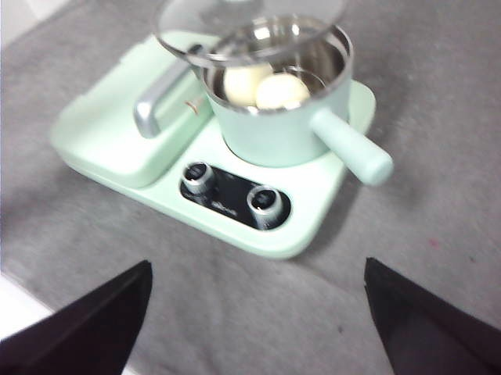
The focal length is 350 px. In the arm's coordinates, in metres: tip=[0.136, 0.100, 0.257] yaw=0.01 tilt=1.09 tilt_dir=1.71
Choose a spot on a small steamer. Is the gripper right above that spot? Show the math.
Small steamer: at (282, 118)
Spot straight below the gripper: below the image
Gap right in the image ~ -0.001 m
Gap up in the image ~ 0.206 m
Image right, in the arm's axes = (cos(yaw), sin(yaw)) = (cos(0.01), sin(0.01)) = (1.000, 0.010)
Image up, in the arm's axes = (-sin(yaw), cos(yaw)) = (-0.010, 1.000)
Move = gap right * image right + gap up * image up = -0.001 * (1.000, 0.010) + 0.206 * (-0.010, 1.000) = (-0.003, 0.206) m
Goal = tip + move = (0.136, 0.100) + (-0.003, 0.206) = (0.133, 0.306) m
Length of the move = sqrt((-0.003)**2 + 0.206**2) = 0.206 m
Lined up (within 0.02 m)? 0.206 >= 0.02, so no
